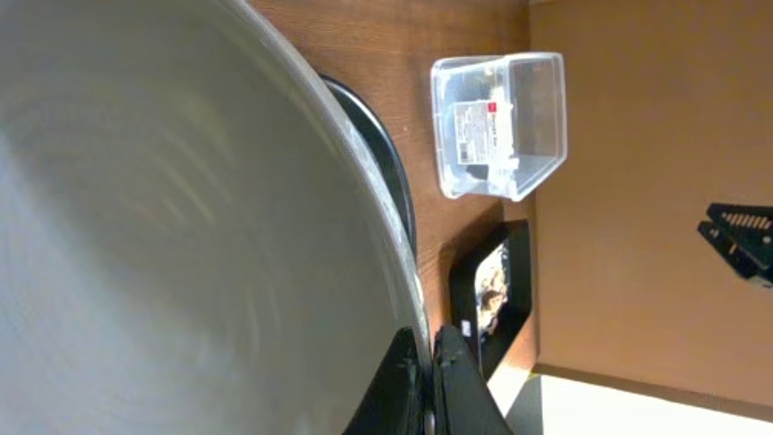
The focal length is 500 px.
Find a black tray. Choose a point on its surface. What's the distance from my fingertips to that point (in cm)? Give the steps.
Where the fingertips would meet: pixel (427, 353), depth ~ 9.5 cm
Black tray: pixel (518, 272), depth ~ 92.5 cm
Forward = object depth - fingertip depth = 92.5 - 9.5 = 83.0 cm
Right of the fingertips ~ 16.0 cm
Down from the fingertips ~ 14.5 cm
Total distance = sqrt(forward**2 + right**2 + down**2) = sqrt(83.0**2 + 16.0**2 + 14.5**2) = 85.8 cm
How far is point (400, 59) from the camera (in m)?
0.578
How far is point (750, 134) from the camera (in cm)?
90.4
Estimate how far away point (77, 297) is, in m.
0.118
